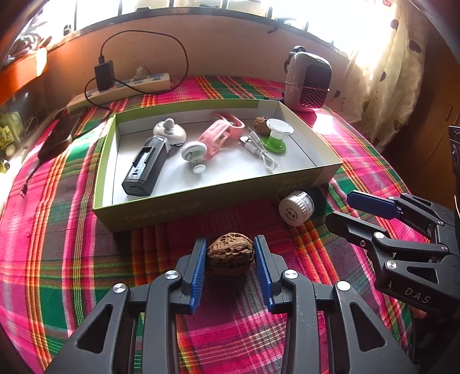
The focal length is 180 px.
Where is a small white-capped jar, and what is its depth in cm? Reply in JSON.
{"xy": [296, 204], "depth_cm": 13.4}
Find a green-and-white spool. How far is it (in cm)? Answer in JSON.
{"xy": [277, 136], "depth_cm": 20.0}
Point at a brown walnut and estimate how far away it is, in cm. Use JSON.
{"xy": [231, 254], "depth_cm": 10.2}
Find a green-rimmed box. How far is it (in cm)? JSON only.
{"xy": [161, 214], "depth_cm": 12.5}
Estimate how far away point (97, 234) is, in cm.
11.8
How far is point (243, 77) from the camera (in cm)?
45.4
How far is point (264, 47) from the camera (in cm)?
38.5
